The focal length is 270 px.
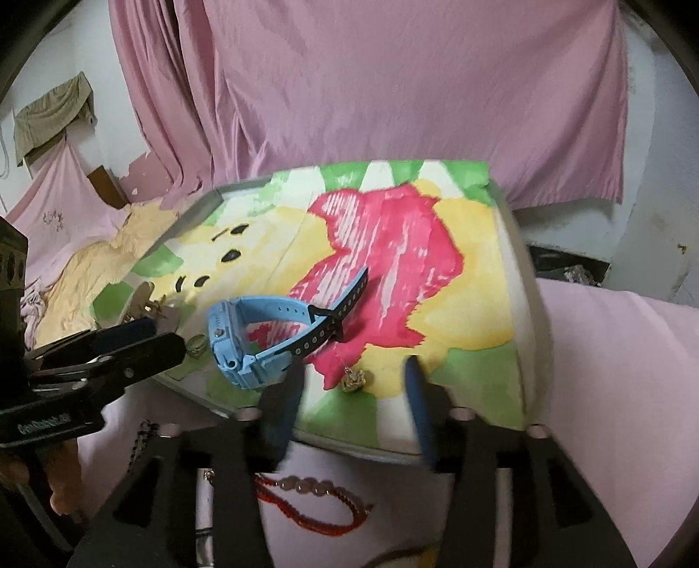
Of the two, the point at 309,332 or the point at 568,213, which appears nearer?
the point at 309,332

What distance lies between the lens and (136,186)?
59.99 inches

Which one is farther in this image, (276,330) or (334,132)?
(334,132)

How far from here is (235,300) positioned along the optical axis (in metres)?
0.156

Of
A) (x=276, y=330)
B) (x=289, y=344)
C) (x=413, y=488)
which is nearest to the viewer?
(x=413, y=488)

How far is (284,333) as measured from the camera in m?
0.170

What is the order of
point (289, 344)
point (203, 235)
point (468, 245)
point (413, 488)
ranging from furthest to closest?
1. point (203, 235)
2. point (468, 245)
3. point (289, 344)
4. point (413, 488)

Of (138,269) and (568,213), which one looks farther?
(568,213)

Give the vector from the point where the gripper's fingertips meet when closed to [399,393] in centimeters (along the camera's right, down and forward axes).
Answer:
(2.4, 1.6, 0.5)

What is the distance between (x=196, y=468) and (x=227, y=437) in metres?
0.018

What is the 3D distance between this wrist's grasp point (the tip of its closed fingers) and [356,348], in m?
0.030

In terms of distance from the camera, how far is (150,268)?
23.8 centimetres

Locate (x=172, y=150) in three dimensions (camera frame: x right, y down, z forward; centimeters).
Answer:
(-108.8, -87.2, 118.4)

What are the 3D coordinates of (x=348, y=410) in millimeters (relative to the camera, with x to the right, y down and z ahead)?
(-2, 61, 132)

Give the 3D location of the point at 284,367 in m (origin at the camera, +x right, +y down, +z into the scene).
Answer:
(-0.037, 0.040, 0.141)

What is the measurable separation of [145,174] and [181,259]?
194.0 cm

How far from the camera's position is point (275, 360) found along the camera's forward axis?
5.23 inches

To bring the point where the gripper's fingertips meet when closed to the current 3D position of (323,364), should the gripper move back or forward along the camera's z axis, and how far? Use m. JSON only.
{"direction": "forward", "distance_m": 0.025}

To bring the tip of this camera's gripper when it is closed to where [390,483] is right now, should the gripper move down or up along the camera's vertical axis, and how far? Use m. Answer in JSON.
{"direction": "down", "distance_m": 0.055}

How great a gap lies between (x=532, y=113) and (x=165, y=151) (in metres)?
1.838

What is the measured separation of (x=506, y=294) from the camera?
16.2 centimetres

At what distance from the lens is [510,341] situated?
5.42 inches

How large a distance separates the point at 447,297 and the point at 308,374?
0.102 m

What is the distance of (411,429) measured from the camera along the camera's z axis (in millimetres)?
118

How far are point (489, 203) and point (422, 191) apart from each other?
2.62 inches

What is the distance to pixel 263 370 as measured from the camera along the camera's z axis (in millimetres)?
131

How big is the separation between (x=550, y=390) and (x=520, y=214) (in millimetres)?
1052
